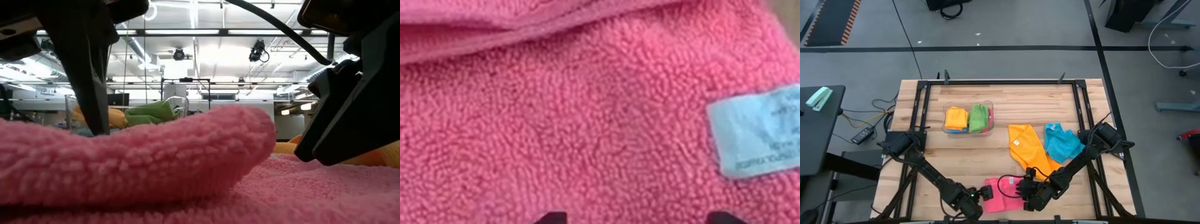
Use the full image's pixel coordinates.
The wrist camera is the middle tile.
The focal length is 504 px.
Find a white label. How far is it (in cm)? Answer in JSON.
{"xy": [776, 130], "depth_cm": 11.4}
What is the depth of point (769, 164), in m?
0.112
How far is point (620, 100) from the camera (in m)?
0.122
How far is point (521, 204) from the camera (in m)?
0.117
